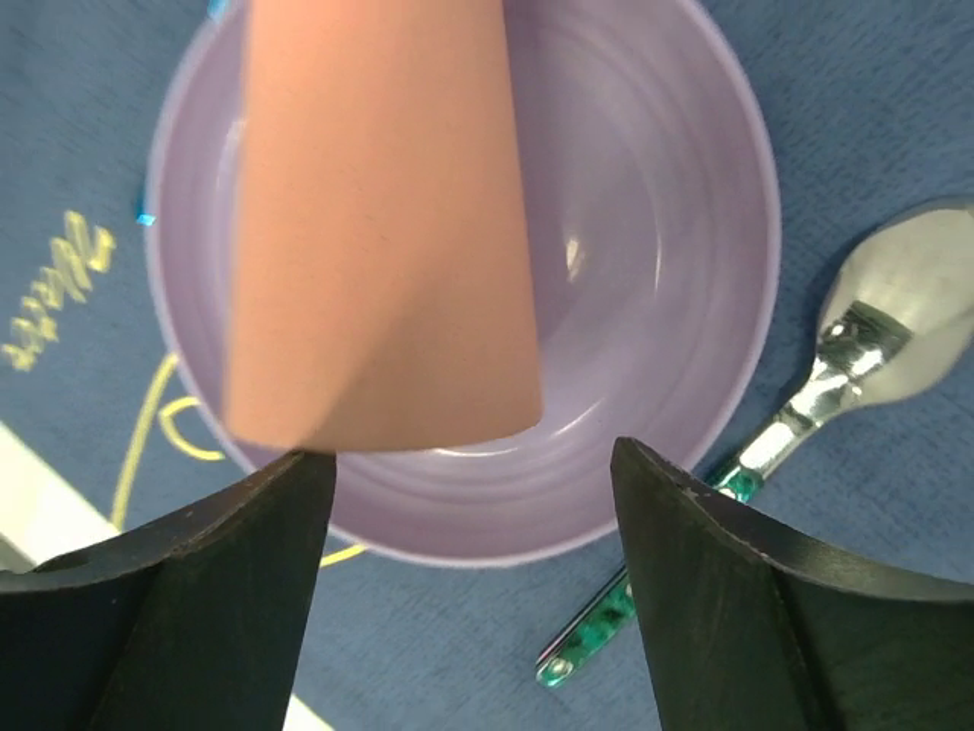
[request] How far left or right should I steer the arm to line up with the lilac bowl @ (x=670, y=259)? Tell me briefly.
[reply] Roughly 6.0 centimetres right.
[request] How far left or right should I steer the arm to line up with the spoon? Tell me briefly.
[reply] Roughly 11.8 centimetres right.
[request] How far left or right should I steer the arm to line up with the salmon cup? Tell me briefly.
[reply] Roughly 1.9 centimetres left.
[request] Along the approach direction, how far is the lilac bowl past the fingertips? Tell me briefly.
[reply] The lilac bowl: 6.3 centimetres.
[request] tcp to the spoon along the approach axis, how far
Tell me briefly.
[reply] Roughly 3.8 centimetres ahead of the tips.
